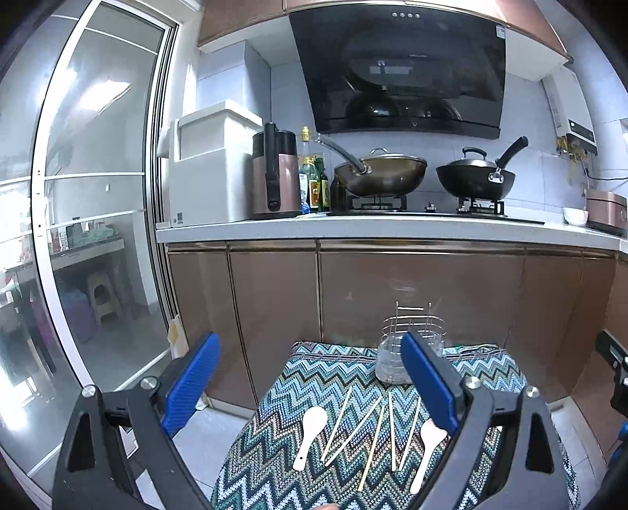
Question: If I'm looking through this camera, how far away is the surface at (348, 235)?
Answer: ~0.552 meters.

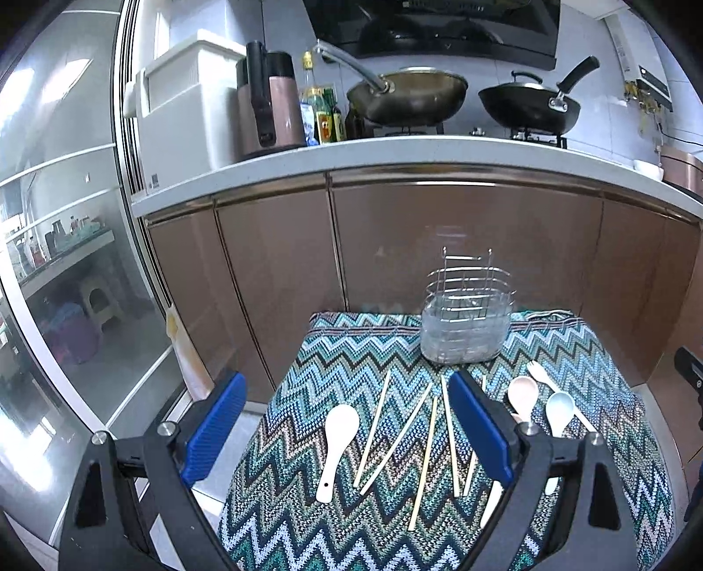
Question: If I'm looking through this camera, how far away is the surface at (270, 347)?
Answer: ~0.683 meters.

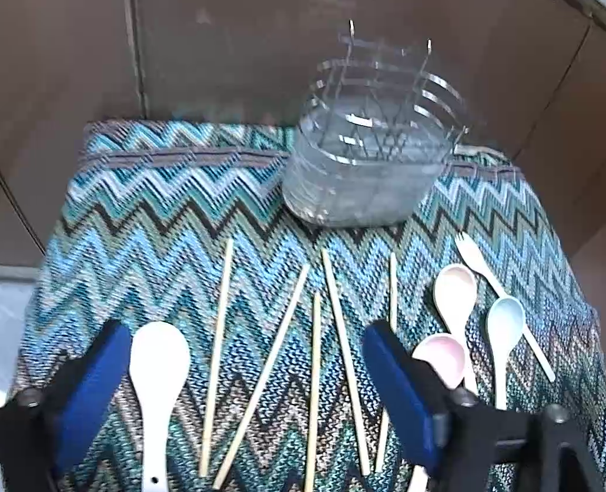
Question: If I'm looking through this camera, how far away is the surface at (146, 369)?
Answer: ~0.225 meters.

